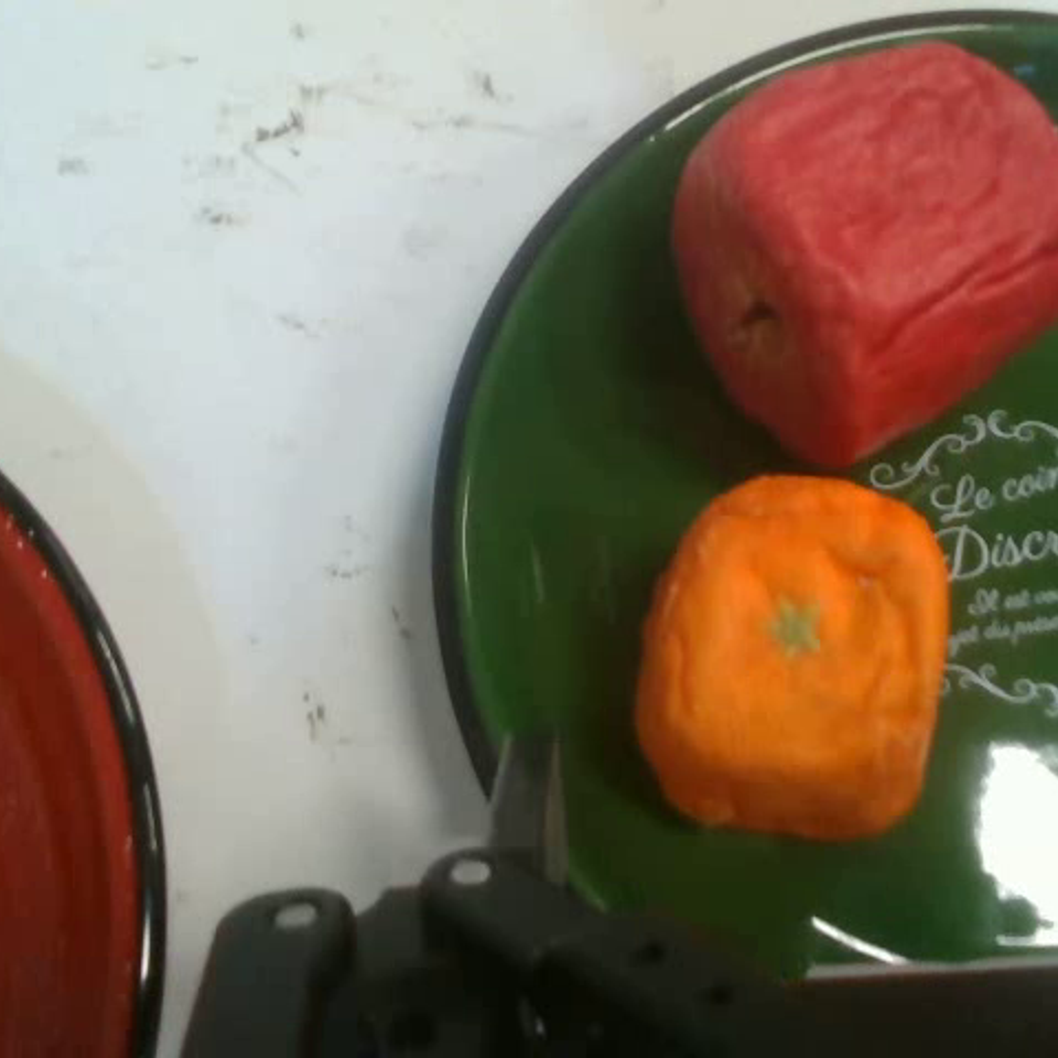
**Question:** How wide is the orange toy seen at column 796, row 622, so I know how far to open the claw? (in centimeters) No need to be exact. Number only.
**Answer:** 5

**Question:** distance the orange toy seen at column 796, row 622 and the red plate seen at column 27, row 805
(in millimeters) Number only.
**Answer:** 145

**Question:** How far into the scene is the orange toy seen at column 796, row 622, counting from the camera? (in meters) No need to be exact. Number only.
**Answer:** 0.22

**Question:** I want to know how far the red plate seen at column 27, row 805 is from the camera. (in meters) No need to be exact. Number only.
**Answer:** 0.25

